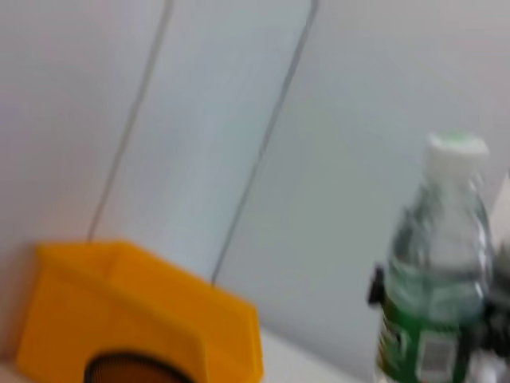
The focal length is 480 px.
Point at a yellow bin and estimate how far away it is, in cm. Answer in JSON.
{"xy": [107, 297], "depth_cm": 43.1}
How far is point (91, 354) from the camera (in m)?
0.438
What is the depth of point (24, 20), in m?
0.367
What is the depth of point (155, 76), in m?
0.525
